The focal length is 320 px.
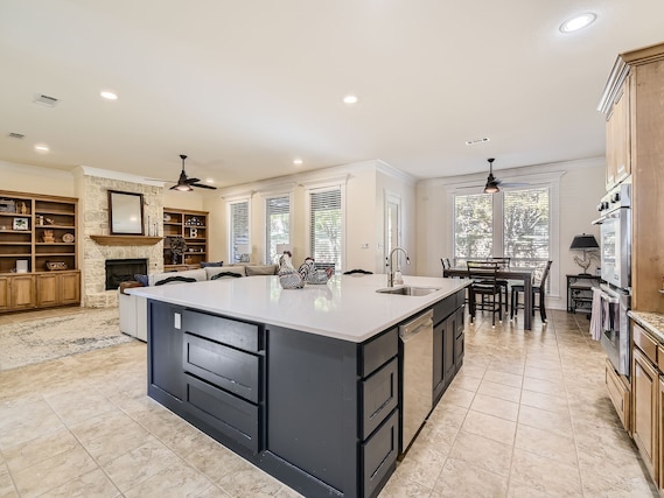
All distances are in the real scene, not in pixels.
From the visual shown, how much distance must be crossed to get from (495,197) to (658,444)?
236 inches

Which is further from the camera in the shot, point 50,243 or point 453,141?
point 50,243

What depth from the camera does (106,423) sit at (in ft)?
7.53

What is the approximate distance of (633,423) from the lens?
200 centimetres

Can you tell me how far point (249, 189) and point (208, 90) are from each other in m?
5.08

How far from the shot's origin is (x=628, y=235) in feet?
6.49

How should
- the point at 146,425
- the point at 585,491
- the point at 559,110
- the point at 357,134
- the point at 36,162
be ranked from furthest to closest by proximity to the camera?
the point at 36,162, the point at 357,134, the point at 559,110, the point at 146,425, the point at 585,491

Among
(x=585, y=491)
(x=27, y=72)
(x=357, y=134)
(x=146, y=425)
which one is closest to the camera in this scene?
(x=585, y=491)

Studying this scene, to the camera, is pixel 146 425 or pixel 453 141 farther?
pixel 453 141

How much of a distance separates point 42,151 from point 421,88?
20.5 feet

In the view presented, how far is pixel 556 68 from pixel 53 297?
879 cm

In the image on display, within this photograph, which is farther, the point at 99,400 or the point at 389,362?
the point at 99,400

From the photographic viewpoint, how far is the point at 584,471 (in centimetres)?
186

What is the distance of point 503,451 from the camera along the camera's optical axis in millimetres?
2036

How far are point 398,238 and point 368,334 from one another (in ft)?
19.3

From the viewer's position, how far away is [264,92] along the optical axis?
3.35 meters

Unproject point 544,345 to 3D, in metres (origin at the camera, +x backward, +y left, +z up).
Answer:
(-4.12, -2.67, -1.22)

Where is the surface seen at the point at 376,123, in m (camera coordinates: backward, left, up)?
(-4.22, -0.57, 1.65)

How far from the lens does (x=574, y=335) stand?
457cm

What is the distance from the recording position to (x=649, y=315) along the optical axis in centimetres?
184

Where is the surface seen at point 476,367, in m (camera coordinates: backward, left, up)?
(-3.40, -1.51, -1.25)

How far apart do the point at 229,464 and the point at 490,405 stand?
2.03 metres

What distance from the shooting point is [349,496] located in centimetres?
149
